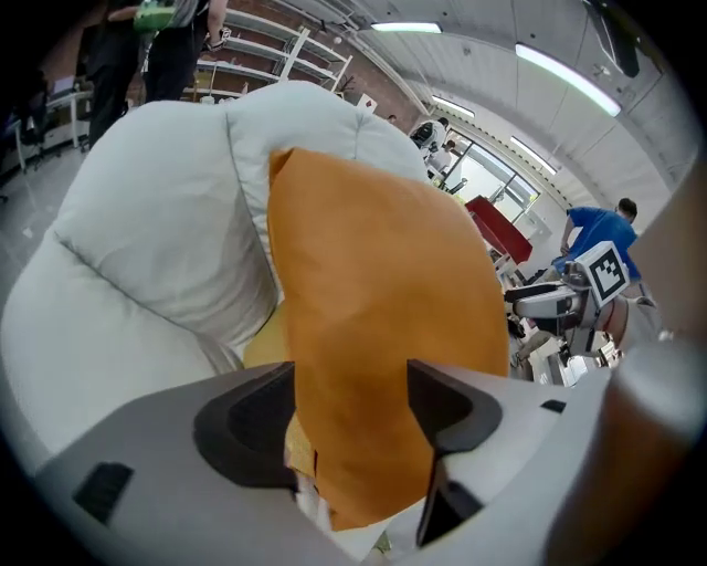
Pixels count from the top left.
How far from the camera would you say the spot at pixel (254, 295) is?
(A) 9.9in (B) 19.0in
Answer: (A) 9.9in
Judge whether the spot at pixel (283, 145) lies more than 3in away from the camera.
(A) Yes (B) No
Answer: (A) Yes
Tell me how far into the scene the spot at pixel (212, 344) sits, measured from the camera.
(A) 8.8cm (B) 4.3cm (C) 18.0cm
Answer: (C) 18.0cm
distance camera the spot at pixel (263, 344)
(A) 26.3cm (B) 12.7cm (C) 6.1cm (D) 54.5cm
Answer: (A) 26.3cm
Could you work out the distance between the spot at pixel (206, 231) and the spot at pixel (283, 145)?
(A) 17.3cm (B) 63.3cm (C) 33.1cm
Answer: (A) 17.3cm
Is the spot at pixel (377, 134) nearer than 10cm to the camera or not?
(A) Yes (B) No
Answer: (B) No
